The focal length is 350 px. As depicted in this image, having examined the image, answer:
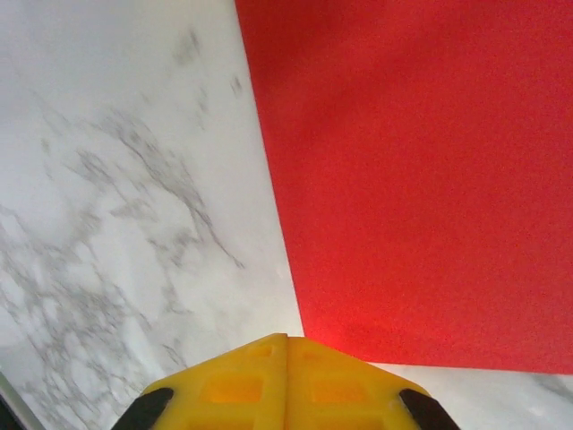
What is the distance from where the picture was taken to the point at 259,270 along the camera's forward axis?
0.121 metres

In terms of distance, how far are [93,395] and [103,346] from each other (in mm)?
42

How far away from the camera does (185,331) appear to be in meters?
0.149

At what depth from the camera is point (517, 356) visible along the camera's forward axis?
8.2 centimetres

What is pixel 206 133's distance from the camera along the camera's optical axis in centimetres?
12.4

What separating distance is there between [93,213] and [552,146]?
0.181m

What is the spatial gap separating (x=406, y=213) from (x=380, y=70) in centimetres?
3.7

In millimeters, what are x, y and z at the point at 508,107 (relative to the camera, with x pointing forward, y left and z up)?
(75, -48, 24)

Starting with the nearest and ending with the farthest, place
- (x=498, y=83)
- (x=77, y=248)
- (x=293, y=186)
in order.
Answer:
(x=498, y=83) < (x=293, y=186) < (x=77, y=248)

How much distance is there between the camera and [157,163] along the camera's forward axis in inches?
5.54

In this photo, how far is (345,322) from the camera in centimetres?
10.6

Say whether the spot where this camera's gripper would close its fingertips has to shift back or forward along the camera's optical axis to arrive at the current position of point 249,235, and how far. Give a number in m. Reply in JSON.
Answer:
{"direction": "forward", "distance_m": 0.028}

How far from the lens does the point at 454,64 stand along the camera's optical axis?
0.079m

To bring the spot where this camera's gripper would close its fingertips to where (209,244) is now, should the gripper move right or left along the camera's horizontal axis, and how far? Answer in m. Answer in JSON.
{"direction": "left", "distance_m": 0.030}

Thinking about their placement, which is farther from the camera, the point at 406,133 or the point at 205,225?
the point at 205,225

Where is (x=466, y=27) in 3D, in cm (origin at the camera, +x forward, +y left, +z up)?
(7.7, -4.0, 4.2)

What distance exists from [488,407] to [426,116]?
74 millimetres

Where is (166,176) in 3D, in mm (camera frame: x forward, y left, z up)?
(139, 47, 17)

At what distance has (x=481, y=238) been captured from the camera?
0.082m

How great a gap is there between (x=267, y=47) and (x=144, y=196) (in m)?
0.081

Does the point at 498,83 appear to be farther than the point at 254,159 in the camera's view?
No

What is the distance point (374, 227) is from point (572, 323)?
4.7 cm

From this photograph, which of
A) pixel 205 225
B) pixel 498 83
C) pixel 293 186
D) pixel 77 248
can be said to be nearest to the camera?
pixel 498 83

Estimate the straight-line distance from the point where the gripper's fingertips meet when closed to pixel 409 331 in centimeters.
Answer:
3.3

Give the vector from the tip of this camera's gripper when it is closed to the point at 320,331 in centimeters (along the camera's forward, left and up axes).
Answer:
(1.8, -1.0, 0.0)

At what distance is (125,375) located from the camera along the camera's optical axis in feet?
0.598
